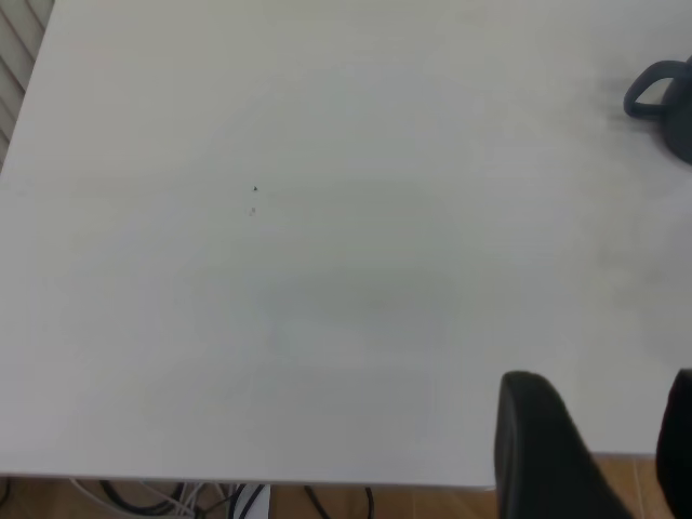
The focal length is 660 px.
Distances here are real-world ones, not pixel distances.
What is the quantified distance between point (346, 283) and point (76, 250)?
0.724 ft

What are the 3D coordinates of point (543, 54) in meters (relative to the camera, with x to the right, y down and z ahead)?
(0.177, -0.199, 0.622)

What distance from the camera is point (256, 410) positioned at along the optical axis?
1.567 ft

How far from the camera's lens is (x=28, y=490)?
138.2 centimetres

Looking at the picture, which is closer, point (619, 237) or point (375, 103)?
point (619, 237)

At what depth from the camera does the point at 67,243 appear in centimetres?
54.2

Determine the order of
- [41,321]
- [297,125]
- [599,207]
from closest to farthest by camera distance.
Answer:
[41,321]
[599,207]
[297,125]

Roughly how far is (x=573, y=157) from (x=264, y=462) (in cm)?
35.7

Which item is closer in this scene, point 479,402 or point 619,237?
point 479,402

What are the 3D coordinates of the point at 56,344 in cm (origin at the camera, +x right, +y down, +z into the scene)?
(-22.3, 5.8, 50.3)

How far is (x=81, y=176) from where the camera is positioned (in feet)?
1.873

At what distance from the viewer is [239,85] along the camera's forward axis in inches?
24.13

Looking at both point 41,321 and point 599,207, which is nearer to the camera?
point 41,321

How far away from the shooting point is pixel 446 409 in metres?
0.475

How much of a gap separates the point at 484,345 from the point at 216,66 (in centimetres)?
35.8

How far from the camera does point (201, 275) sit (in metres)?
0.527

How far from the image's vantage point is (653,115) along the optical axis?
22.48 inches

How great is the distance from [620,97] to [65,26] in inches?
20.76

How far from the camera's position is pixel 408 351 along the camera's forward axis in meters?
0.495

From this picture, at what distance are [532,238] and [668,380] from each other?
0.144 metres

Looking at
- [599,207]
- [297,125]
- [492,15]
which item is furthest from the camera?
[492,15]

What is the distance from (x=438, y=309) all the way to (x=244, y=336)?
0.149 meters

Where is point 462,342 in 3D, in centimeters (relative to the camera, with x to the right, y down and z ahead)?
(8.2, 5.6, 49.7)
